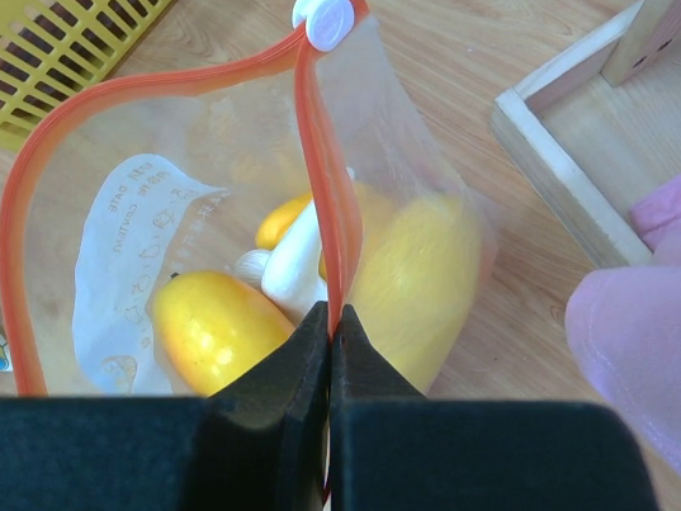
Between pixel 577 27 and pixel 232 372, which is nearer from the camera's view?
pixel 232 372

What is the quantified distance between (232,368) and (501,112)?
247 mm

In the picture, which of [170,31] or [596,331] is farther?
[170,31]

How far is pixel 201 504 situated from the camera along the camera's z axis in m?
0.034

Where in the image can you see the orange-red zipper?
[146, 84]

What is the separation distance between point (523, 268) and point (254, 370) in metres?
0.307

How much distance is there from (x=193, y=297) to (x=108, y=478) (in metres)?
0.215

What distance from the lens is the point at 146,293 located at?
243mm

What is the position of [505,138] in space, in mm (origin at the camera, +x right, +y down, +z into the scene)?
(123, -87, 362)

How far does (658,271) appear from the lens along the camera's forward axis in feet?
0.511

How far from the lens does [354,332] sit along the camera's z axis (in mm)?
117

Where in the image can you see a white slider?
(327, 15)

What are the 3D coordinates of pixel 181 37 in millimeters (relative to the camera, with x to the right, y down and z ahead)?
(-146, -202, 456)

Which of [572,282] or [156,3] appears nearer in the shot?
[572,282]

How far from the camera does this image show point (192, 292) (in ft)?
0.790

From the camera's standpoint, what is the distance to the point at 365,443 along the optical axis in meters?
0.032

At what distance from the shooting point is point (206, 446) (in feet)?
0.115

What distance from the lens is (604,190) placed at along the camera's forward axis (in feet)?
1.164

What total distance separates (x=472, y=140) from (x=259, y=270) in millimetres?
215
